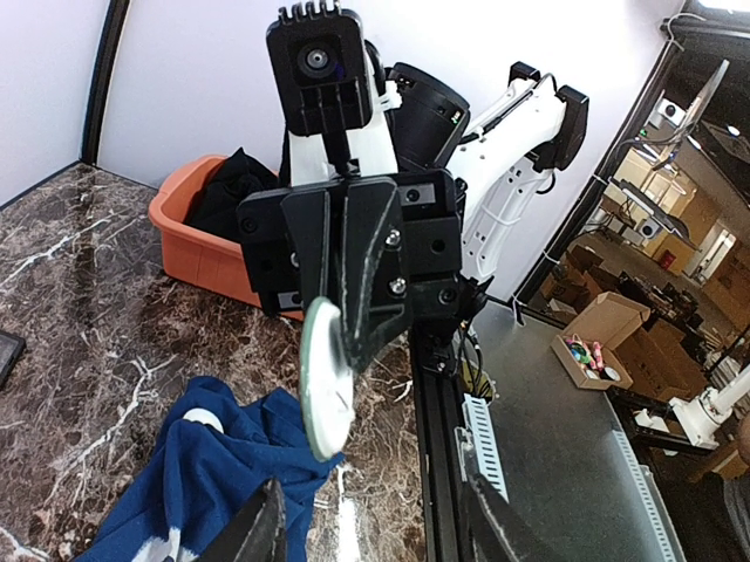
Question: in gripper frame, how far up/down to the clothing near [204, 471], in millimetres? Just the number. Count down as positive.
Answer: 161

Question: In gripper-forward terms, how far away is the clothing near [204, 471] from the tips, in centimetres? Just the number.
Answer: 12.9

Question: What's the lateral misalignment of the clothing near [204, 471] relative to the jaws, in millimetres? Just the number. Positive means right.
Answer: -129

